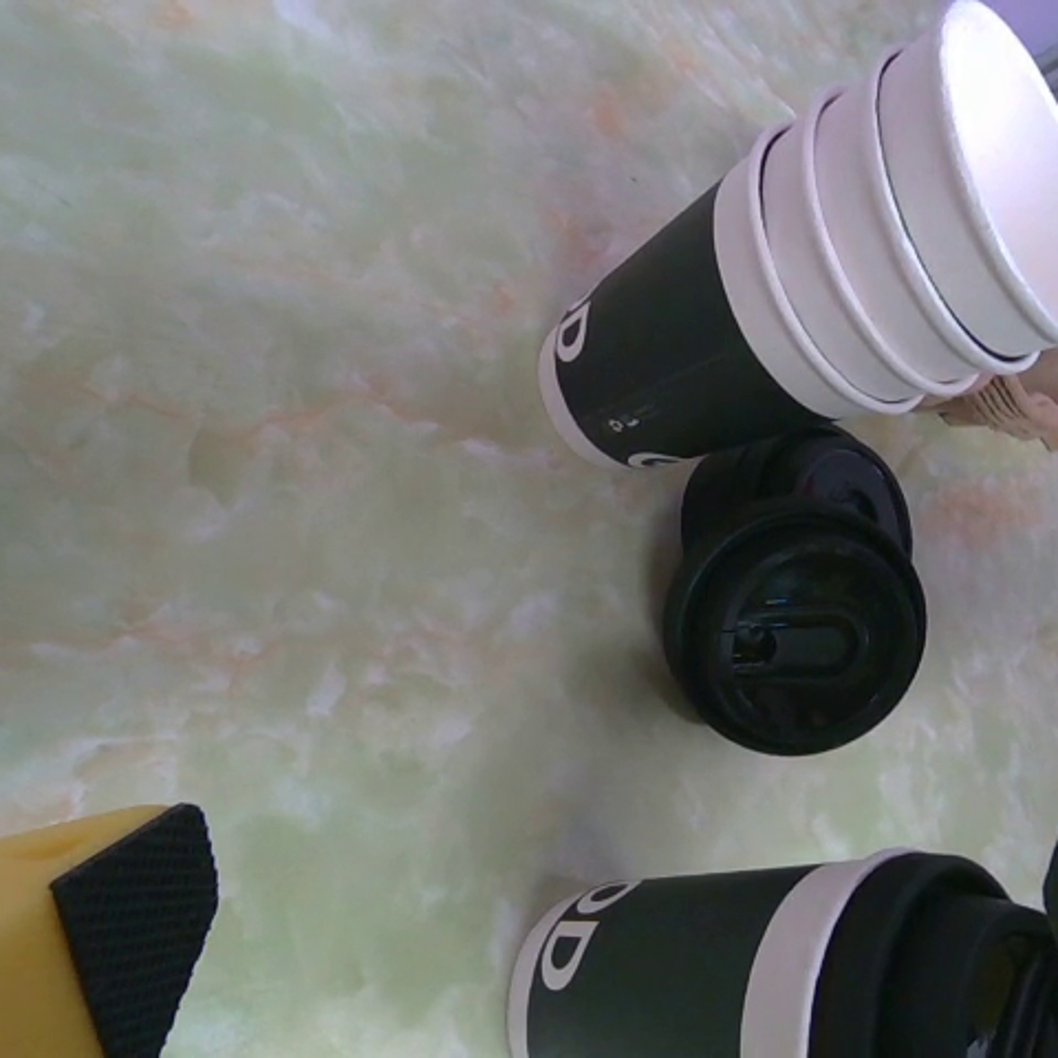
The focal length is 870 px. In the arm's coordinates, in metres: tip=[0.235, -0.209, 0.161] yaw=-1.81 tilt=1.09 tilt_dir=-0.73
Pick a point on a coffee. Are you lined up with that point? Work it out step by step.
Coffee: pixel (770, 957)
Spot straight below the gripper: (193, 832)
Gap right in the image ≈ 0.090 m
Gap up in the image ≈ -0.022 m
Image right, in the arm's axes = (cos(yaw), sin(yaw)) = (cos(-1.81), sin(-1.81)) = (-0.237, -0.972)
Image up, in the arm's axes = (-sin(yaw), cos(yaw)) = (0.972, -0.237)
Move = gap right · image right + gap up · image up = 0.090 · (-0.237, -0.972) + (-0.022) · (0.972, -0.237) = (-0.043, -0.082) m
New position = tip + move = (0.235, -0.209) + (-0.043, -0.082) = (0.192, -0.291) m
Length of the move = √((-0.043)² + (-0.082)²) = 0.093 m
Lined up (within 0.02 m)? 0.093 ≥ 0.02, so no
